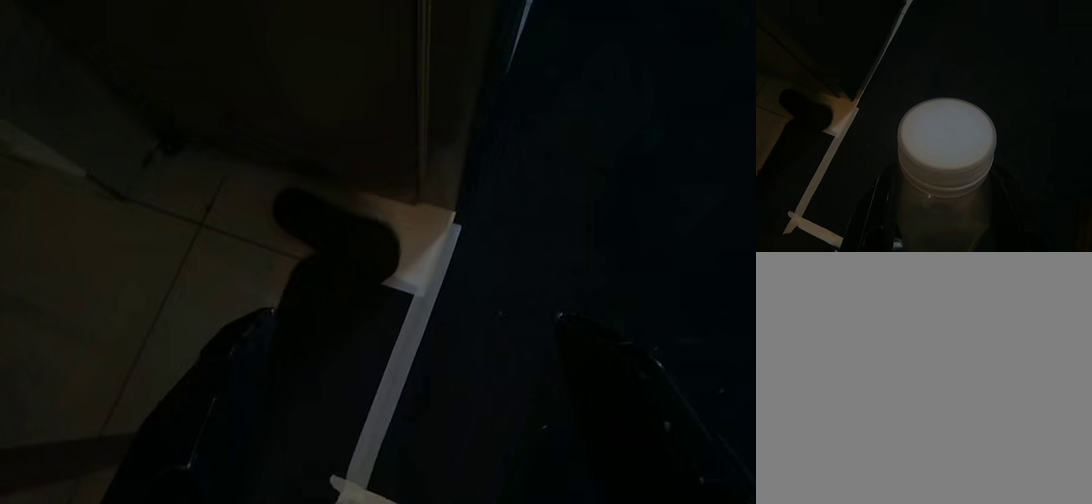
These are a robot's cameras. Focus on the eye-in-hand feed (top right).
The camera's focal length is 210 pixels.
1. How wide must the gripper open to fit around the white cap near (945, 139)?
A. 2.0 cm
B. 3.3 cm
B
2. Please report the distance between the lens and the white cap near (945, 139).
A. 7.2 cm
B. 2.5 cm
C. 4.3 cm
A
